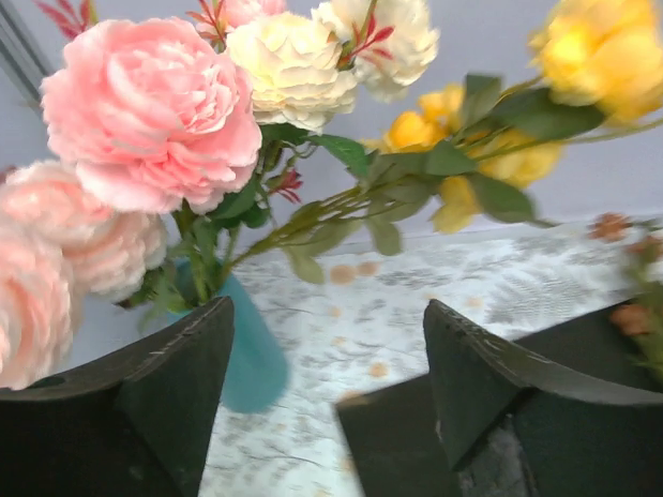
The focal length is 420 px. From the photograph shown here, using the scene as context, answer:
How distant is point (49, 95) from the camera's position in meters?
0.151

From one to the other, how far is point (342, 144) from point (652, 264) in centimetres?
56.2

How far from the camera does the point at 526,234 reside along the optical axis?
0.647m

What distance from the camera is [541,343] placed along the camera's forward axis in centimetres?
53.2

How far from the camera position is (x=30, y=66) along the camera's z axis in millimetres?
431

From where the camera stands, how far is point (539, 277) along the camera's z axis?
596 mm

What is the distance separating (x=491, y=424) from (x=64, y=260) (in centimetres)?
17.8

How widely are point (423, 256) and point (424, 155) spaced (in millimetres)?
413

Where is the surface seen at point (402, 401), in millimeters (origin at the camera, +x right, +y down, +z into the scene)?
(86, 185, 503)

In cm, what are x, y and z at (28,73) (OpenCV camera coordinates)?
(-31.7, -18.3, 43.3)

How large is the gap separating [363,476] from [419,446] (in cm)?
7.1

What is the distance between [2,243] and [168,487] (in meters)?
0.127

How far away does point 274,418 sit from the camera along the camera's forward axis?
0.511m

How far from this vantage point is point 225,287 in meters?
0.381

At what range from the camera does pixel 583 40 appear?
21.4 cm

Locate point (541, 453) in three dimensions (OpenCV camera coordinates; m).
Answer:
(0.034, 0.033, 0.066)

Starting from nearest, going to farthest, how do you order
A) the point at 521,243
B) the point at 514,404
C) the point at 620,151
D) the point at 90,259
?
1. the point at 514,404
2. the point at 90,259
3. the point at 620,151
4. the point at 521,243

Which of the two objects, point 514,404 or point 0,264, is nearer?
point 514,404

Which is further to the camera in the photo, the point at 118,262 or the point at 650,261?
the point at 650,261

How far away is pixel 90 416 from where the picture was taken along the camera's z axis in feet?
0.203

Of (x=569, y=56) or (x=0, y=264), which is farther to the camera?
(x=569, y=56)

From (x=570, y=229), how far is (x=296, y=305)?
1.442 feet

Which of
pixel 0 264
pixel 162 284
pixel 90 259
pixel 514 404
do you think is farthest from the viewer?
pixel 162 284
